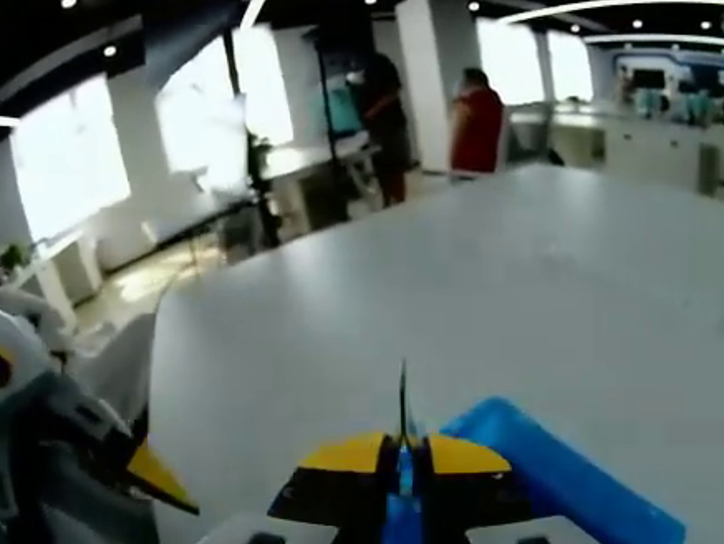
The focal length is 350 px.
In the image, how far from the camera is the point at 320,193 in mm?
2726

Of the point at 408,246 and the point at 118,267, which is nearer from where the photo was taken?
the point at 408,246

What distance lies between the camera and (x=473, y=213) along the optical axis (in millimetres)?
718

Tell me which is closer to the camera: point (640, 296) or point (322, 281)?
point (640, 296)

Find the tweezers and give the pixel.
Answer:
[403,408]

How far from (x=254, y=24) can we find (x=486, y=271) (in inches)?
167.52

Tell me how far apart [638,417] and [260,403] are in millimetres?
358

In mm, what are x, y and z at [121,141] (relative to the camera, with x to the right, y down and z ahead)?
(-2767, -1412, 3092)

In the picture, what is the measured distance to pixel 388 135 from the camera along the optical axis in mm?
2401

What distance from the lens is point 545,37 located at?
399.0 centimetres

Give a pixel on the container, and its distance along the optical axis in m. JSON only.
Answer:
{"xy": [574, 501], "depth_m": 0.161}

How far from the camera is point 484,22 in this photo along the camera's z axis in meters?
3.690

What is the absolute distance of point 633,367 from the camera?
0.254 meters

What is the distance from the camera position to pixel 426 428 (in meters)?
0.272

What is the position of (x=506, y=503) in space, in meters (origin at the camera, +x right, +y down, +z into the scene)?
(0.030, 0.051, 0.060)

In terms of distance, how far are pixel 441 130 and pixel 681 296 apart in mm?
3779

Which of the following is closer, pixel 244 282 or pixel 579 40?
pixel 244 282

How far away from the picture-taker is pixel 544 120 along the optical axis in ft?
4.968

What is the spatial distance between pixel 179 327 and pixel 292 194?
2458mm
